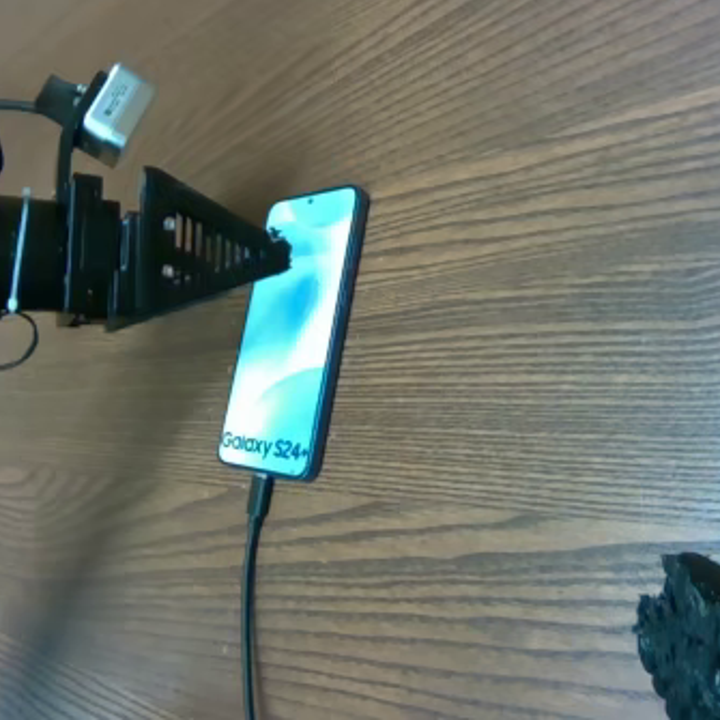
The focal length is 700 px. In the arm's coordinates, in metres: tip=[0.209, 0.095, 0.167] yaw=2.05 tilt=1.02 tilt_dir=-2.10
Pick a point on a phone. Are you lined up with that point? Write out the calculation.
Phone: pixel (271, 443)
Where the gripper would land if lowered vertically: (695, 595)
Gap right in the image ≈ -0.192 m
Gap up in the image ≈ 0.075 m
Image right, in the arm's axes = (cos(yaw), sin(yaw)) = (cos(2.05), sin(2.05)) = (-0.461, 0.887)
Image up, in the arm's axes = (-sin(yaw), cos(yaw)) = (-0.887, -0.461)
Move = gap right × image right + gap up × image up = -0.192 × (-0.461, 0.887) + 0.075 × (-0.887, -0.461) = (0.022, -0.205) m
Target = tip + move = (0.209, 0.095) + (0.022, -0.205) = (0.231, -0.110) m
Distance to move = √(0.022² + (-0.205)²) = 0.206 m
Lined up (within 0.02 m)? 0.206 ≥ 0.02, so no
